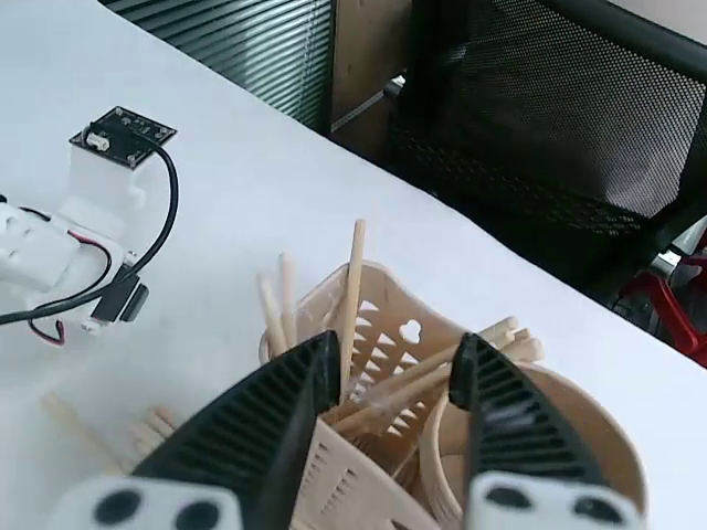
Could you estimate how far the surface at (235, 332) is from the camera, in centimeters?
Somewhere near 37.0 centimeters.
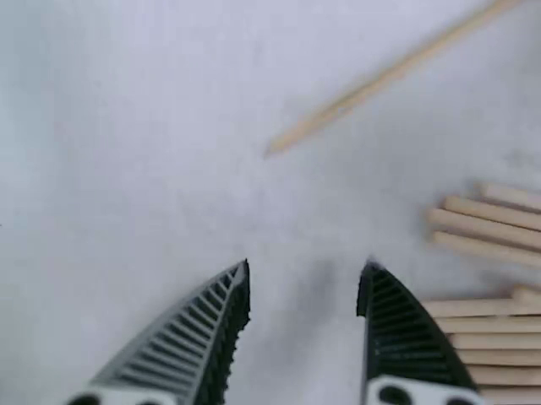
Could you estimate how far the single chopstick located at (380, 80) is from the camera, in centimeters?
Somewhere near 14.1 centimeters.
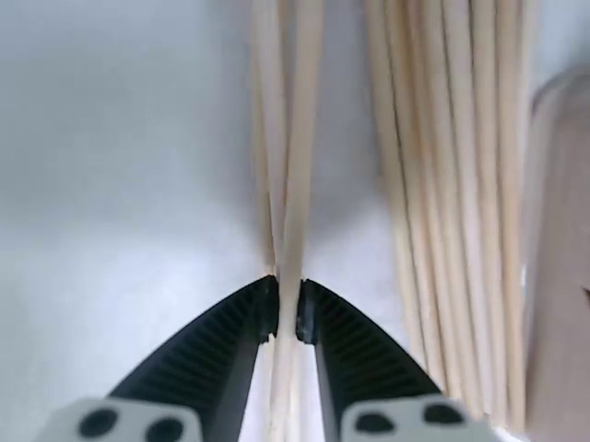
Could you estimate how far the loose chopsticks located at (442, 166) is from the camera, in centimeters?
Somewhere near 13.4 centimeters.
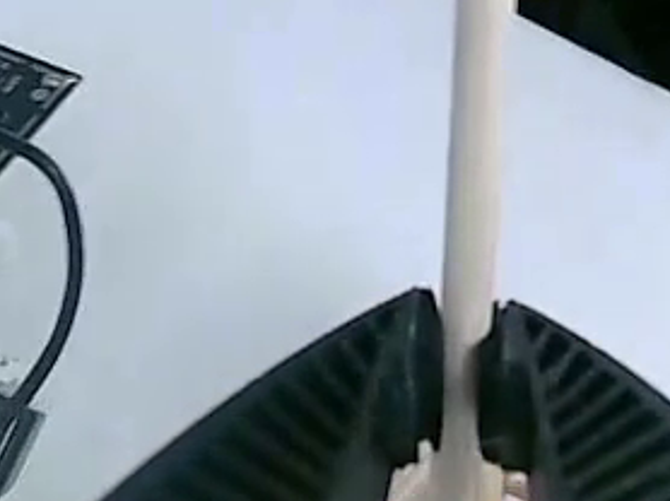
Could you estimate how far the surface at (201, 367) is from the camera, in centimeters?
Somewhere near 40.0 centimeters.
